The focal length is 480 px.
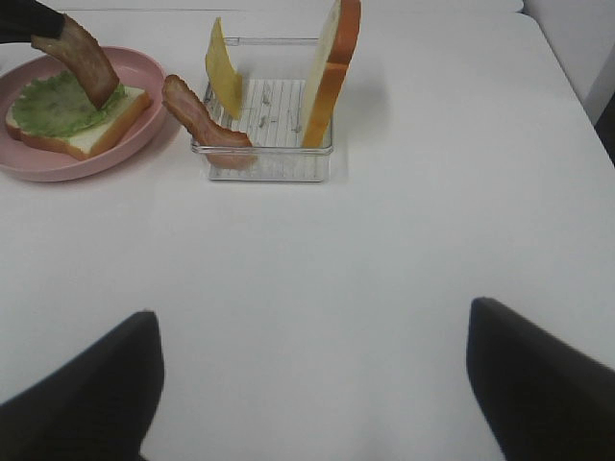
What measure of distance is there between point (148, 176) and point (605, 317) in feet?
1.392

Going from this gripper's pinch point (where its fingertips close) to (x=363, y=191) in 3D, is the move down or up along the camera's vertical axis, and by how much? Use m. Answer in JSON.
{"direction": "up", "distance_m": 0.052}

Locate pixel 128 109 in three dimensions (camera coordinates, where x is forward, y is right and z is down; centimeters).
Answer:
(51.7, -19.2, -11.1)

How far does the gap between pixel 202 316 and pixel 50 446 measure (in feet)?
1.055

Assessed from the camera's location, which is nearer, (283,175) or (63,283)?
(63,283)

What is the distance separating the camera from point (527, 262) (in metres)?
0.411

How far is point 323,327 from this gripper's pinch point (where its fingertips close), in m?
0.262

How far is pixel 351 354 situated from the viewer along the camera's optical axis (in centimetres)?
36.2

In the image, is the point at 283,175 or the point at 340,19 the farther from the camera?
the point at 283,175

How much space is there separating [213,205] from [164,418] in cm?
19.5

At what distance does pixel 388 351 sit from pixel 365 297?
4.9cm

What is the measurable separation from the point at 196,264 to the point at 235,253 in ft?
0.115

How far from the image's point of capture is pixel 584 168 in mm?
480

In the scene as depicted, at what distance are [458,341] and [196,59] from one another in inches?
18.22

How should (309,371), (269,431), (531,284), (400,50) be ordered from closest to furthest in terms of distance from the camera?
(269,431) < (309,371) < (531,284) < (400,50)

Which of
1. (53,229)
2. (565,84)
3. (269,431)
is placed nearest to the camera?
(269,431)

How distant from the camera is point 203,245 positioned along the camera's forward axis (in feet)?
1.409

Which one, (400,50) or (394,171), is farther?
(400,50)

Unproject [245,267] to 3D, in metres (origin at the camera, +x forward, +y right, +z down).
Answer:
(0.414, -0.053, 0.047)

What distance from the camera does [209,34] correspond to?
2.135 ft

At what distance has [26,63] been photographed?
22.08 inches

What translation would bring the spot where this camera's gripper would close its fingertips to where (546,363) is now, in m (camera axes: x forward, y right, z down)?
(-0.034, 0.042, -0.004)

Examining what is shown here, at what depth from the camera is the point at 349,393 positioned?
0.344 meters

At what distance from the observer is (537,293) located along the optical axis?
39.2 centimetres

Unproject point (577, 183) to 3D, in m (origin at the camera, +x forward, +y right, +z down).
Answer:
(0.467, 0.260, -0.028)

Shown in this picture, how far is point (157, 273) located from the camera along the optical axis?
1.352ft

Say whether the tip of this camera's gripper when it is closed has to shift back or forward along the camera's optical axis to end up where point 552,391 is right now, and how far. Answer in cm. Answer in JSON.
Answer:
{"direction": "back", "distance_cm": 3.6}
